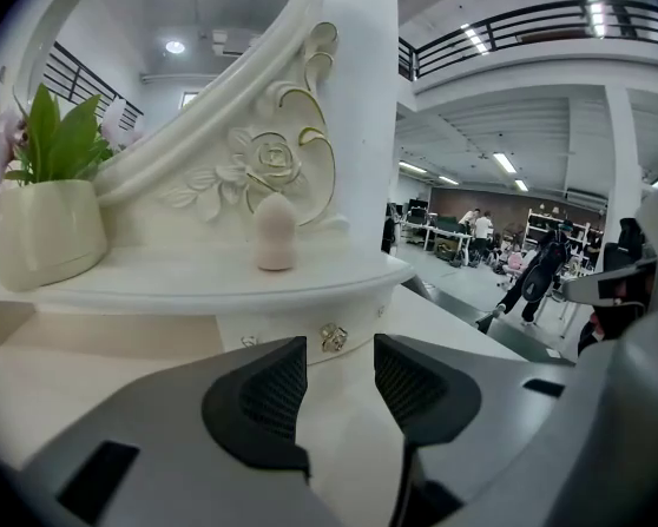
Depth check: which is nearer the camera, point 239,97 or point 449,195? Point 239,97
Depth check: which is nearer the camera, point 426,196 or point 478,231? Point 478,231
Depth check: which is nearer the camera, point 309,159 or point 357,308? Point 357,308
